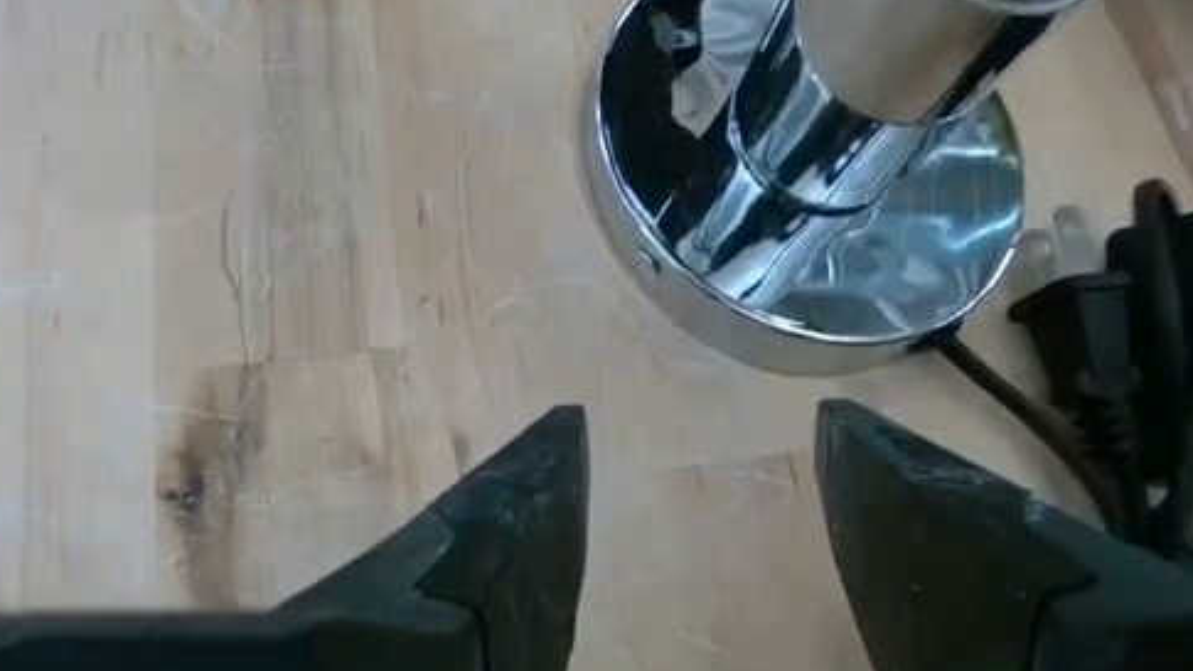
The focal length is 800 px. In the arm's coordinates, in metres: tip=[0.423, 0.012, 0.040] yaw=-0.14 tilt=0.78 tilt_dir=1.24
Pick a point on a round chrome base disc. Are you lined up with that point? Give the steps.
Round chrome base disc: at (928, 244)
Going straight down, the gripper lands at: (637, 513)
Error right in the image ≈ 0.058 m
Error up in the image ≈ 0.054 m
Image right, in the arm's axes = (cos(yaw), sin(yaw)) = (cos(-0.14), sin(-0.14)) = (0.990, -0.140)
Image up, in the arm's axes = (-sin(yaw), cos(yaw)) = (0.140, 0.990)
Move = error right · image right + error up · image up = 0.058 · (0.990, -0.140) + 0.054 · (0.140, 0.990) = (0.065, 0.045) m
New position = tip + move = (0.423, 0.012) + (0.065, 0.045) = (0.488, 0.057) m
Distance to move = √(0.065² + 0.045²) = 0.079 m
Lined up (within 0.02 m)? 0.079 ≥ 0.02, so no
